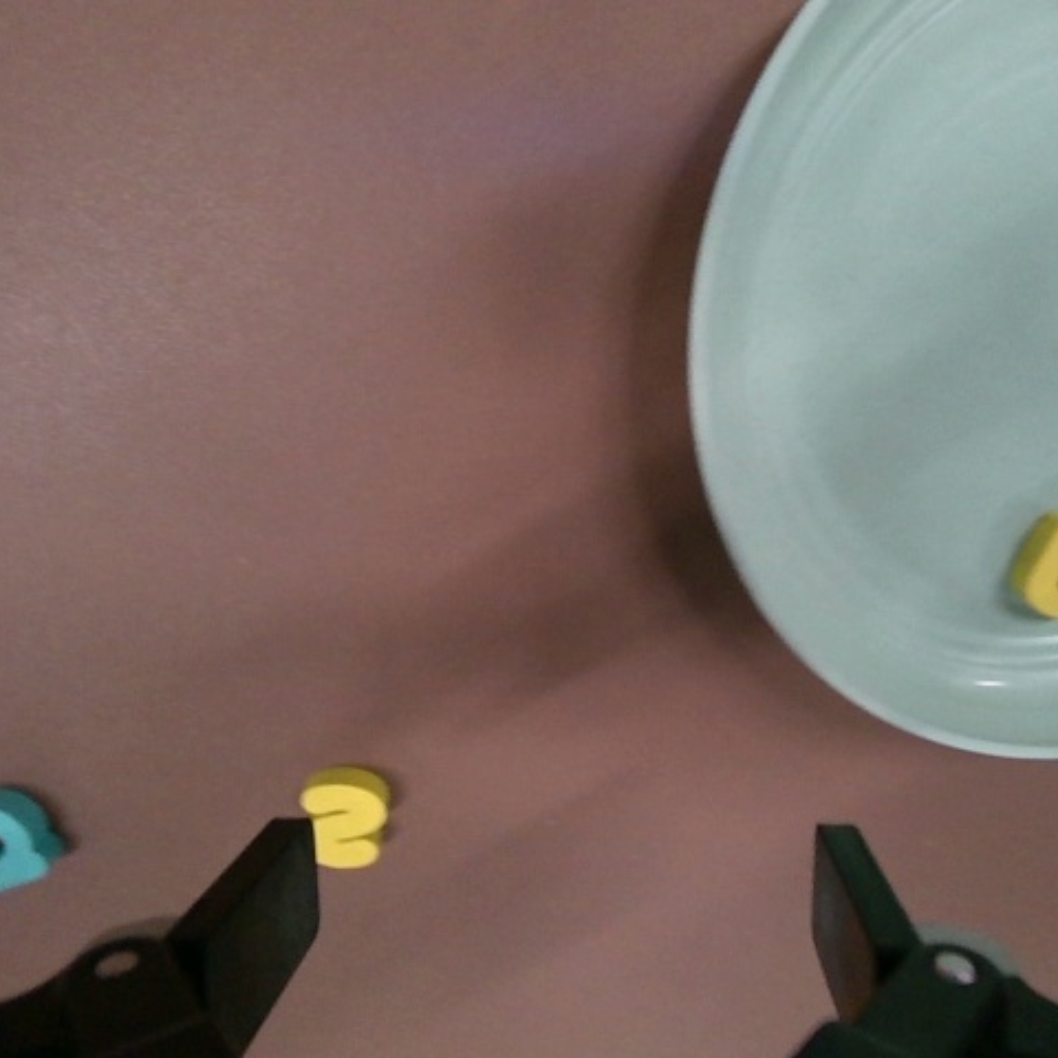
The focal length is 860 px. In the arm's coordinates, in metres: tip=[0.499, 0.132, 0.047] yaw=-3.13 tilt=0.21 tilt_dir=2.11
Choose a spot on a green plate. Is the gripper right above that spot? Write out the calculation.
Green plate: pixel (955, 331)
Spot straight below the gripper: (561, 710)
Gap right in the image ≈ 0.091 m
Gap up in the image ≈ 0.092 m
Image right, in the arm's axes = (cos(yaw), sin(yaw)) = (cos(-3.13), sin(-3.13)) = (-1.000, -0.012)
Image up, in the arm's axes = (-sin(yaw), cos(yaw)) = (0.012, -1.000)
Move = gap right × image right + gap up × image up = 0.091 × (-1.000, -0.012) + 0.092 × (0.012, -1.000) = (-0.090, -0.093) m
New position = tip + move = (0.499, 0.132) + (-0.090, -0.093) = (0.409, 0.039) m
Distance to move = √((-0.090)² + (-0.093)²) = 0.129 m
Lined up (within 0.02 m)? 0.129 ≥ 0.02, so no
